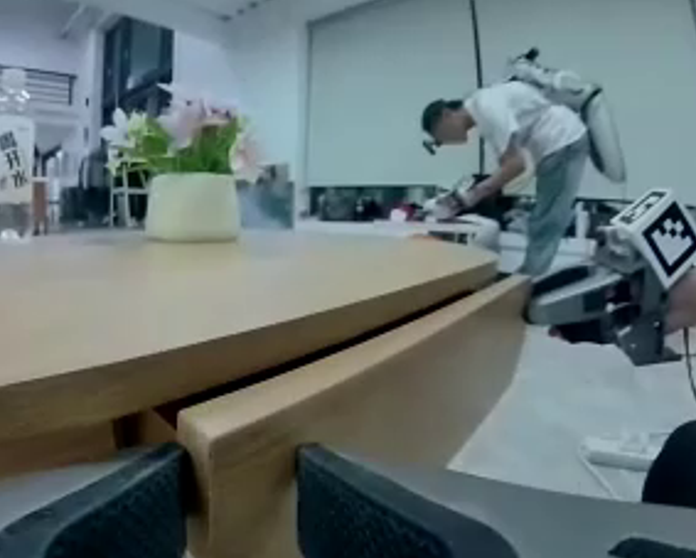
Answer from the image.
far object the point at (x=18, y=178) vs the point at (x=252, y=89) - the point at (x=252, y=89)
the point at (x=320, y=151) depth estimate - 3.8 metres
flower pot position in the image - (x=190, y=197)
